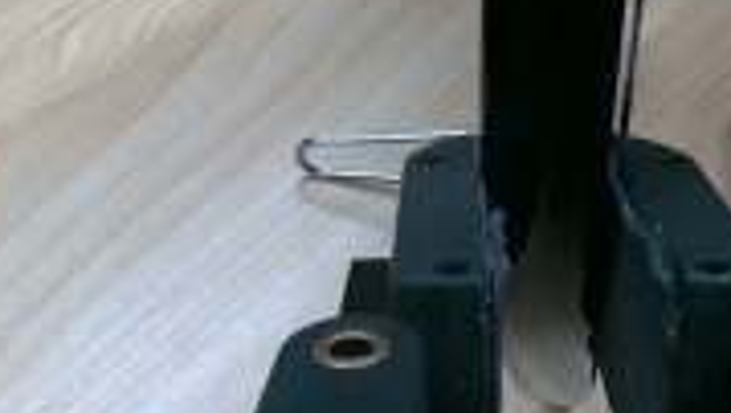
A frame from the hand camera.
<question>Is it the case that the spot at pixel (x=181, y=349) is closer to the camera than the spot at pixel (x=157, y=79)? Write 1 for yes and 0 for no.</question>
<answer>1</answer>
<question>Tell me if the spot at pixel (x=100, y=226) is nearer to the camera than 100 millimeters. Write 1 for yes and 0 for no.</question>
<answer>0</answer>
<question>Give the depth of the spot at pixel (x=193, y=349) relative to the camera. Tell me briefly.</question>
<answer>Close to 205 millimeters.</answer>
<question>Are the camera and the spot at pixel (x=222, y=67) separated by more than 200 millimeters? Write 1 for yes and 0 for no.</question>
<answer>1</answer>
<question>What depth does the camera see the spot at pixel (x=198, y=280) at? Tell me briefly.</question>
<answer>218 millimeters.</answer>
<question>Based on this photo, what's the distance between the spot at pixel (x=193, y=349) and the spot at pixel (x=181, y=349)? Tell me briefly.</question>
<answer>About 3 millimeters apart.</answer>
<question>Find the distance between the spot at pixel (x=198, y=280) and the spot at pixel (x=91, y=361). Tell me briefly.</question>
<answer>Approximately 30 millimeters.</answer>
